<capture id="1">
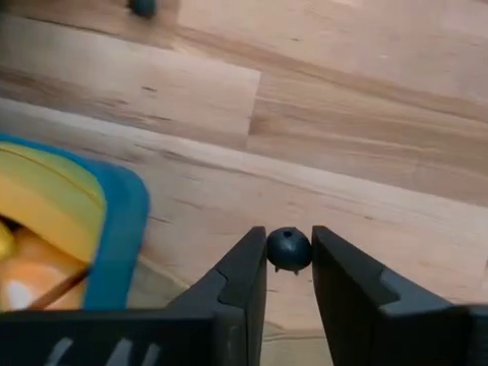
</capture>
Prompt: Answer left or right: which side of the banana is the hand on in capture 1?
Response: right

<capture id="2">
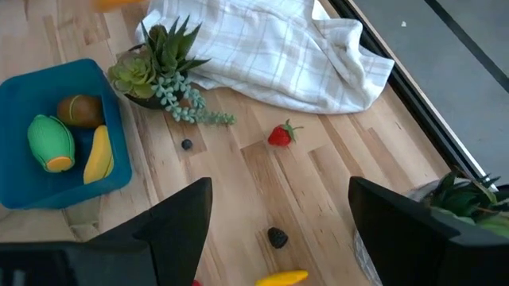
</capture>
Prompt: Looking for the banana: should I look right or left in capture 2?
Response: left

